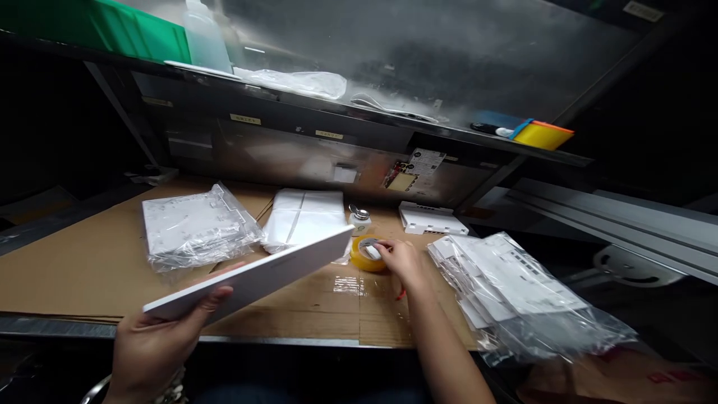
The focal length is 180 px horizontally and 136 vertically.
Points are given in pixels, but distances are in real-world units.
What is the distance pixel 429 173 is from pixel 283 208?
0.49 metres

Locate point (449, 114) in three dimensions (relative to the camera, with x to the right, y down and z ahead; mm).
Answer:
(247, -312, 462)

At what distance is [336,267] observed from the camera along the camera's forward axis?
425 millimetres

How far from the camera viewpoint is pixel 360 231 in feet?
1.64

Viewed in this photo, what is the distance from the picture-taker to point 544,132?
37.2 cm

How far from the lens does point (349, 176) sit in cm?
58.2

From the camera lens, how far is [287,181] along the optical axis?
2.096 ft

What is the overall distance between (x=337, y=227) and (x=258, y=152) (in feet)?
1.72

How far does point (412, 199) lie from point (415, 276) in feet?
1.48

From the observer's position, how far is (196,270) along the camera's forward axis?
0.32 metres

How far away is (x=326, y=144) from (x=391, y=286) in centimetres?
72.4

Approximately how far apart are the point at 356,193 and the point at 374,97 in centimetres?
38.1

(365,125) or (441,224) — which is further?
(365,125)

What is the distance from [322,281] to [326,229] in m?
0.16

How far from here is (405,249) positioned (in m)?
0.35

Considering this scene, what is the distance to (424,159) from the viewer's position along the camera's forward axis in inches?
21.39

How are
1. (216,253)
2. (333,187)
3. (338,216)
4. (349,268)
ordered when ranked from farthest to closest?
(333,187)
(338,216)
(349,268)
(216,253)

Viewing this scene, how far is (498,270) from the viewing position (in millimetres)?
391

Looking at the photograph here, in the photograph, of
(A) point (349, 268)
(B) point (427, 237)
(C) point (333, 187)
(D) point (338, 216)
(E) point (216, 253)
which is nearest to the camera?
(E) point (216, 253)

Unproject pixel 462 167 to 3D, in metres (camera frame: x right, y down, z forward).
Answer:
(0.356, -0.160, 0.587)

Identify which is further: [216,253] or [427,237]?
[427,237]

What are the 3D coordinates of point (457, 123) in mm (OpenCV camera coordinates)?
(277, -288, 479)
